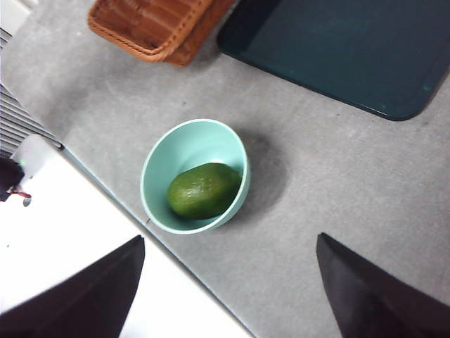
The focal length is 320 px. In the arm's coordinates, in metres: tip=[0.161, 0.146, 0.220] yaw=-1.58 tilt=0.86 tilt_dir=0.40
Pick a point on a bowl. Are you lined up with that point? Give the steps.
Bowl: at (183, 149)
Spot straight below the gripper: (322, 278)
Error right in the picture ~ -0.135 m
Error up in the picture ~ 0.141 m
Picture right, in the arm's axes = (cos(yaw), sin(yaw)) = (cos(-1.58), sin(-1.58)) = (-0.009, -1.000)
Picture up, in the arm's axes = (-sin(yaw), cos(yaw)) = (1.000, -0.009)
Move = error right * picture right + error up * picture up = -0.135 * (-0.009, -1.000) + 0.141 * (1.000, -0.009) = (0.142, 0.134) m
New position = tip + move = (0.161, 0.146) + (0.142, 0.134) = (0.303, 0.280) m
Length of the move = sqrt(0.142**2 + 0.134**2) = 0.195 m
Lined up (within 0.02 m)? 0.195 >= 0.02, so no
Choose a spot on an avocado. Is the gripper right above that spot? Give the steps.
Avocado: at (204, 189)
Spot straight below the gripper: (322, 278)
Error right in the picture ~ -0.096 m
Error up in the picture ~ 0.080 m
Picture right, in the arm's axes = (cos(yaw), sin(yaw)) = (cos(-1.58), sin(-1.58)) = (-0.009, -1.000)
Picture up, in the arm's axes = (-sin(yaw), cos(yaw)) = (1.000, -0.009)
Move = error right * picture right + error up * picture up = -0.096 * (-0.009, -1.000) + 0.080 * (1.000, -0.009) = (0.081, 0.095) m
New position = tip + move = (0.161, 0.146) + (0.081, 0.095) = (0.242, 0.241) m
Length of the move = sqrt(0.081**2 + 0.095**2) = 0.125 m
Lined up (within 0.02 m)? 0.125 >= 0.02, so no
